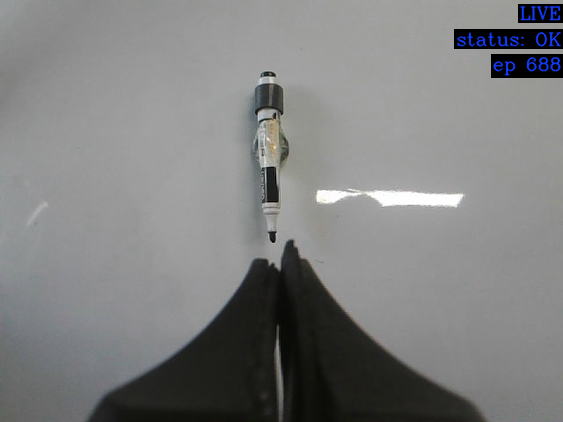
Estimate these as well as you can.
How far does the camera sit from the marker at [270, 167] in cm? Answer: 33
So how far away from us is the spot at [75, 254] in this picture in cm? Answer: 36
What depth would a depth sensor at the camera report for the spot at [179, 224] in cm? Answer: 36
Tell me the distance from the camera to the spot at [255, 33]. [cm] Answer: 38
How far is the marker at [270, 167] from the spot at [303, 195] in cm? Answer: 4
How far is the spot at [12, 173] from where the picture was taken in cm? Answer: 37
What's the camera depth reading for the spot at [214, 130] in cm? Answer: 37
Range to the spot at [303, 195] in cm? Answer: 36
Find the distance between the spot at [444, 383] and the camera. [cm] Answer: 34
